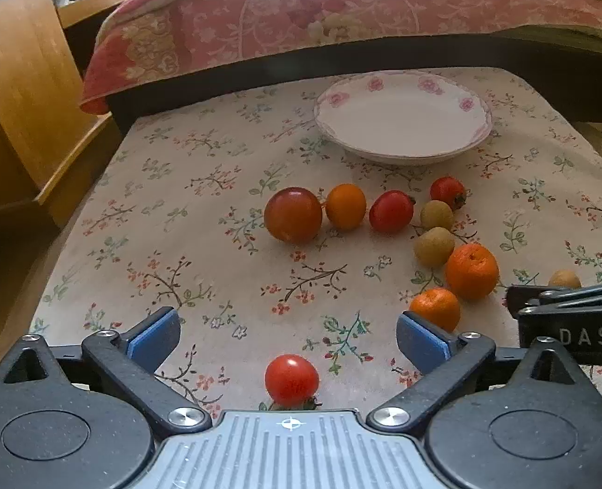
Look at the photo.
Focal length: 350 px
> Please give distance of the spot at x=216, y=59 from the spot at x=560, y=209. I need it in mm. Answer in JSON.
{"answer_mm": 447}
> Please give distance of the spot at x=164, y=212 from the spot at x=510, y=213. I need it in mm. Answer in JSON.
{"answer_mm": 310}
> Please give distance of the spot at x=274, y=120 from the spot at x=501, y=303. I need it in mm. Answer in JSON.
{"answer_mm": 315}
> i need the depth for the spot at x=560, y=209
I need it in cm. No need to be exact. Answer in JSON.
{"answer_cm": 24}
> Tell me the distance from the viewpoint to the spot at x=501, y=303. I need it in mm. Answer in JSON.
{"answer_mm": 206}
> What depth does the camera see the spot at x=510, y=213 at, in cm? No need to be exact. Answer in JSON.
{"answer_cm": 25}
